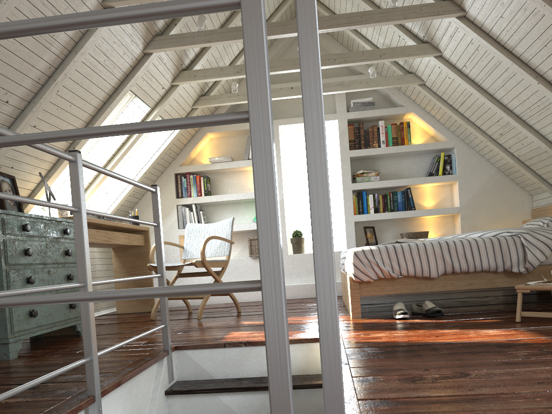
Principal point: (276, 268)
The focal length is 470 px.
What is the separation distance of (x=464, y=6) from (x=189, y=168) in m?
2.94

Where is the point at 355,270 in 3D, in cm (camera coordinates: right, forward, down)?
(50, 296, 1)

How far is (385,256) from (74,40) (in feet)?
7.15

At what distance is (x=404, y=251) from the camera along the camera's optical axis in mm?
2924

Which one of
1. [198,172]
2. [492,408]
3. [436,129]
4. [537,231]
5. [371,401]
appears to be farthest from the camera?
[198,172]

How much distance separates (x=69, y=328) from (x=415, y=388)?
102 inches

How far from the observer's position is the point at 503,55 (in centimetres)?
302

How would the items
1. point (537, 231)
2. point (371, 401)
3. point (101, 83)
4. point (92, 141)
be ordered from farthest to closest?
1. point (92, 141)
2. point (101, 83)
3. point (537, 231)
4. point (371, 401)

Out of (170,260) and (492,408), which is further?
(170,260)

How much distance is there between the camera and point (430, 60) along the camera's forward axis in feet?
12.4

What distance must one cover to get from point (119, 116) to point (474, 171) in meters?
3.34

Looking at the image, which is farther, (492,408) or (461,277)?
(461,277)

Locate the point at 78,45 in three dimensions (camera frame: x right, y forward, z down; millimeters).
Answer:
(-1106, 2661, -1255)

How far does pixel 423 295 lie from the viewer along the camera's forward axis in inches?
166

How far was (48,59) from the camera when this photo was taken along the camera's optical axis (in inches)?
102

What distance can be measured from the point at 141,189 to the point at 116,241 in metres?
1.12

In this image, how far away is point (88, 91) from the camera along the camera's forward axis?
10.0 ft

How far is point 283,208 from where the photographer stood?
4.86 meters

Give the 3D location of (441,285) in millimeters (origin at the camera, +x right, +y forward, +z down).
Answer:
(1035, 2971, 105)

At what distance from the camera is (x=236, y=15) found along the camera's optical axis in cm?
377

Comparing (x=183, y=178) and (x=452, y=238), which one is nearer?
(x=452, y=238)

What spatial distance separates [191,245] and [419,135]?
2.64m

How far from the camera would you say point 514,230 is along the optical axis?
9.65ft
